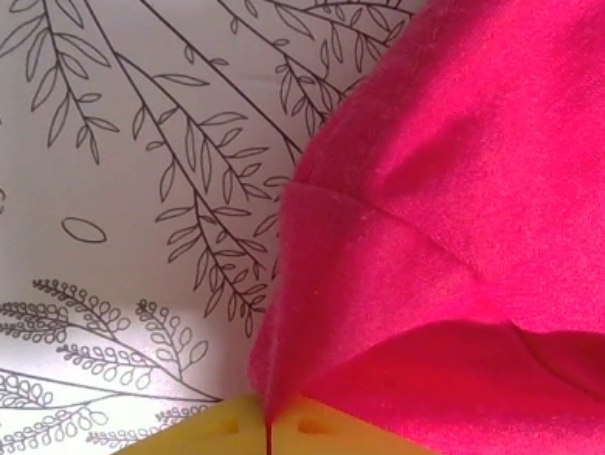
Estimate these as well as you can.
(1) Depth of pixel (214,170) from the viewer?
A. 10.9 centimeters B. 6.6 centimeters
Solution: A.
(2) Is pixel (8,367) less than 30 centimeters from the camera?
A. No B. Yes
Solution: B.
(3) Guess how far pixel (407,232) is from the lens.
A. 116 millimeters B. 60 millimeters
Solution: A.
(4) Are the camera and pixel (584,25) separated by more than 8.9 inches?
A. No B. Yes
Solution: A.
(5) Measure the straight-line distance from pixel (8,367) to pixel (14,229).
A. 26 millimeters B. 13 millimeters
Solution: A.
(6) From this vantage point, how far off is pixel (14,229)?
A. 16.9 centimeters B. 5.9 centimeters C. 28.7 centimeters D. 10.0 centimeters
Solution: D.
